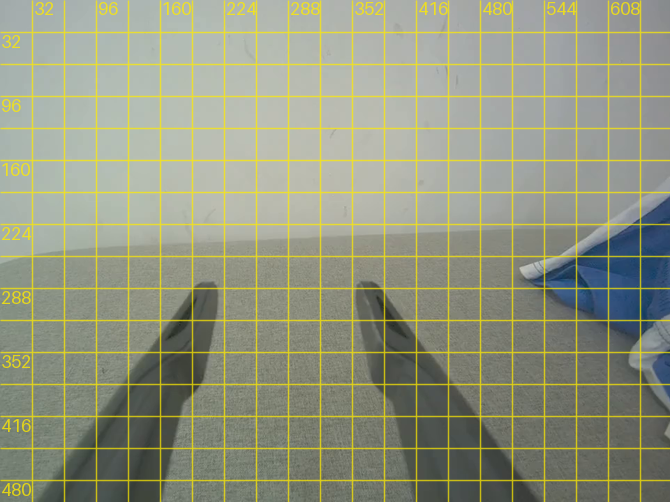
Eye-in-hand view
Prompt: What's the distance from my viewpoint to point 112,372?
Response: Approx. 23.9 cm

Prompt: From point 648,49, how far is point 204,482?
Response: Approx. 80.4 cm

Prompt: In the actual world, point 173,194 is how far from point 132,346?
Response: Approx. 32.2 cm

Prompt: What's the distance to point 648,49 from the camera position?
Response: Approx. 55.3 cm

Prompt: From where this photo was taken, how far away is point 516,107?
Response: Approx. 56.1 cm

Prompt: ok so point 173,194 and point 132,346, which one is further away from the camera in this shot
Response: Point 173,194

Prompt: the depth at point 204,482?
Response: Approx. 18.4 cm

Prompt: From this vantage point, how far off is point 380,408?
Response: Approx. 23.0 cm

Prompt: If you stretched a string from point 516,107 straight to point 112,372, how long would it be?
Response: Approx. 63.2 cm

